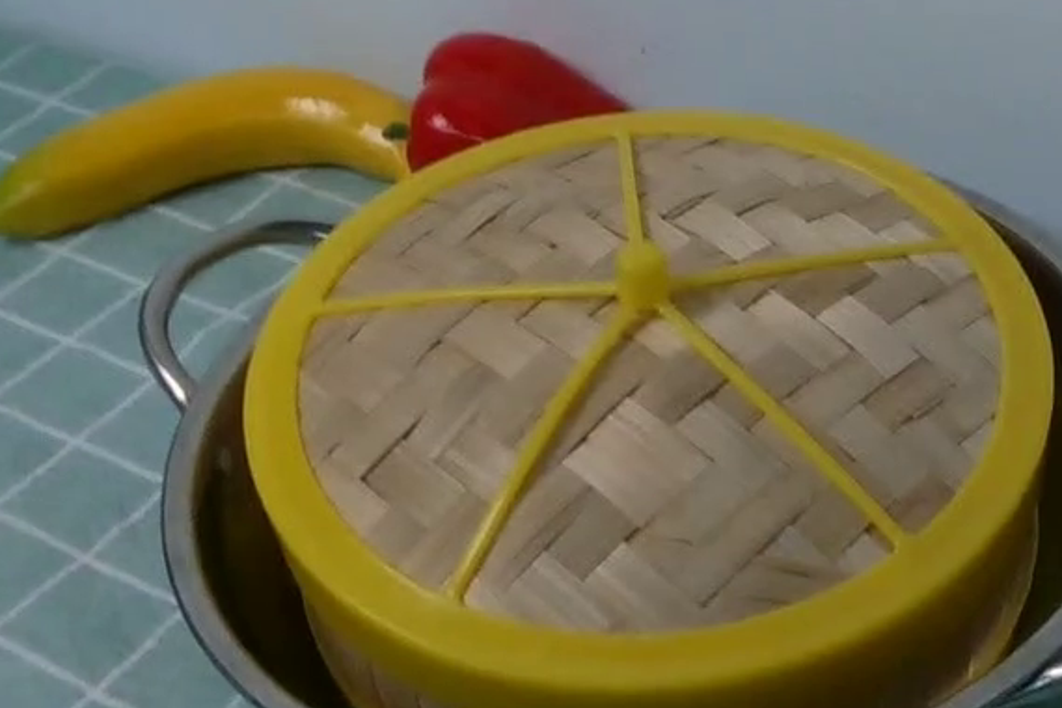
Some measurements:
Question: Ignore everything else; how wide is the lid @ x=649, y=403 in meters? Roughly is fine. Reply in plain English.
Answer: Maybe 0.22 meters.

